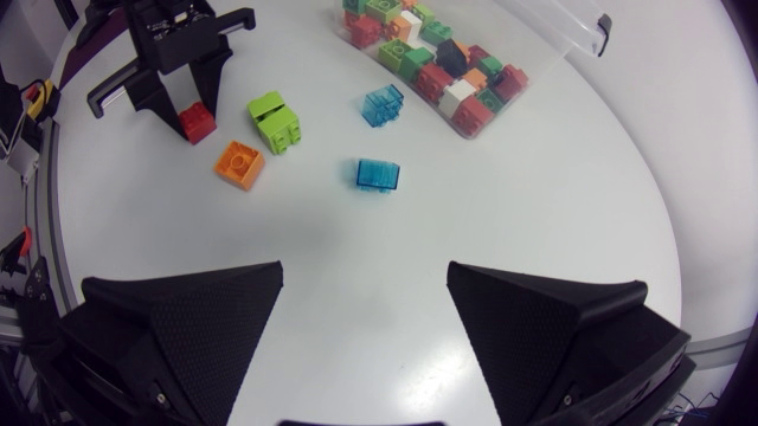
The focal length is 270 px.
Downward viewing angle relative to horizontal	70°
